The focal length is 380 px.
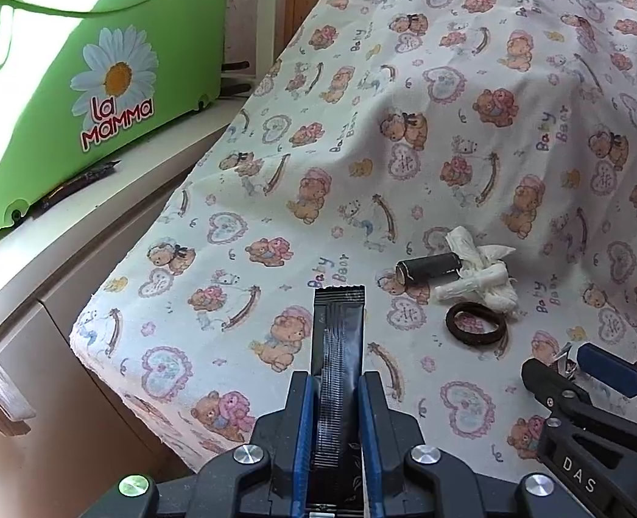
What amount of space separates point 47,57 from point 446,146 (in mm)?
332

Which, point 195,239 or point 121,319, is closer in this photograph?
point 121,319

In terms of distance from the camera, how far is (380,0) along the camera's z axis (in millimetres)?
316

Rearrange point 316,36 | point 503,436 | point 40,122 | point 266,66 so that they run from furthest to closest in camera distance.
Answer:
point 266,66
point 316,36
point 40,122
point 503,436

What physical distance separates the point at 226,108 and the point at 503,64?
14.33 inches

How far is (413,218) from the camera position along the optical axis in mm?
282

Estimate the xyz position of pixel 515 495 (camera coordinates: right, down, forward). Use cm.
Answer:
(4.3, 5.1, 6.1)

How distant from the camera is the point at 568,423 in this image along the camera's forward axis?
120mm

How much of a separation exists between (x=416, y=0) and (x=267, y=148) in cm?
20.9

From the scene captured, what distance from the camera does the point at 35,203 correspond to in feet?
0.922

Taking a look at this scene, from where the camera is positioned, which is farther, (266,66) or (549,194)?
(266,66)

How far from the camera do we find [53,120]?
25.2 cm

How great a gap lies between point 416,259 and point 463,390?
100mm

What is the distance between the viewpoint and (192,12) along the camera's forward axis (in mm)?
352

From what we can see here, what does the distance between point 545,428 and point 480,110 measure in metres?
0.217

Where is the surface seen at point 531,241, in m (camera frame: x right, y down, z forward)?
(0.163, -0.016, 0.254)

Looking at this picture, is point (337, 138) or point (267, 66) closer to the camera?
point (337, 138)

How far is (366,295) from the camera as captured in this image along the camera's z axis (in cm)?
24.3

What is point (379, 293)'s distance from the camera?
0.808 feet

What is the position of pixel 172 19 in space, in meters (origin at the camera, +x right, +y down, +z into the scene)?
(-0.161, -0.265, 0.326)

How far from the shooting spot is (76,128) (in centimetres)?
28.1

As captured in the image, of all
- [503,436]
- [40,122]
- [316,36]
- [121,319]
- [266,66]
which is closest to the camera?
[503,436]

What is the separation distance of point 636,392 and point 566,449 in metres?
0.090
